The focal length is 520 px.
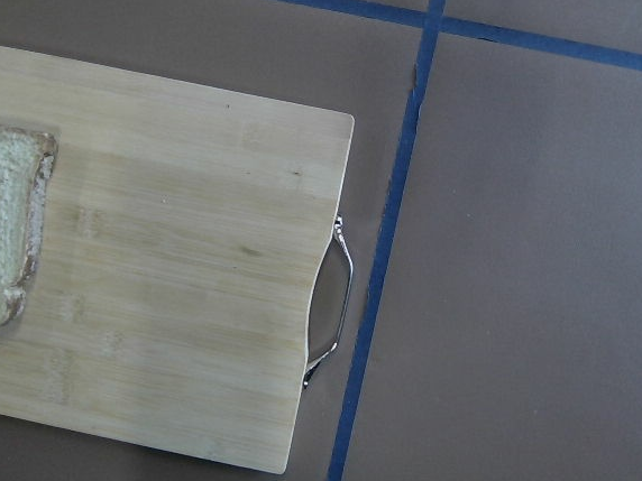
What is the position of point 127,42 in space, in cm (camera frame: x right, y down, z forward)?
(-13.0, -13.3, 34.8)

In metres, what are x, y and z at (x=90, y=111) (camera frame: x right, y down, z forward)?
(-0.151, -0.084, 0.341)

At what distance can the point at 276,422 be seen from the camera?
1.139 ft

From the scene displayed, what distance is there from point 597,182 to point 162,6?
0.31 meters

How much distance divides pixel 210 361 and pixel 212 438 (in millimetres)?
52

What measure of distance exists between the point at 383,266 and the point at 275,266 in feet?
0.23

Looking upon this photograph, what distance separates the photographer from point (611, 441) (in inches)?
13.56

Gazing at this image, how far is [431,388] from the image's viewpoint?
35.0cm

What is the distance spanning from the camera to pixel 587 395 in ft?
1.13

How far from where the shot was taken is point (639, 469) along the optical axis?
0.34 meters

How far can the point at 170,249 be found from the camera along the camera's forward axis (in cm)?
34.2

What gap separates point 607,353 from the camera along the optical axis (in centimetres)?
34.1

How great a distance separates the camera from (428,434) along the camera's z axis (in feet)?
1.16

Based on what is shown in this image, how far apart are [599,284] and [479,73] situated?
160 mm

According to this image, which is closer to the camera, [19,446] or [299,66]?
[299,66]

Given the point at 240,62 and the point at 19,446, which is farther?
the point at 19,446

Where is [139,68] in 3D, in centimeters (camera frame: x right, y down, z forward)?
(-12.2, -11.5, 34.9)

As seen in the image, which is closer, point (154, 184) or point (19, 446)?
point (154, 184)

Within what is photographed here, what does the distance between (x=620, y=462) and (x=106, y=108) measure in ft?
1.36

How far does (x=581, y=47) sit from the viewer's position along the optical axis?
0.33 m

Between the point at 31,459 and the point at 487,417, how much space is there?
315 mm
